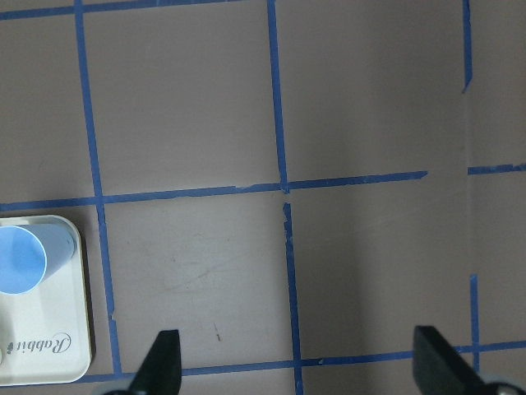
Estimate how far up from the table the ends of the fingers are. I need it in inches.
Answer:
13.3
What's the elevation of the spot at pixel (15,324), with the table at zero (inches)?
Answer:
0.0
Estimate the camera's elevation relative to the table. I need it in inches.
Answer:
19.4
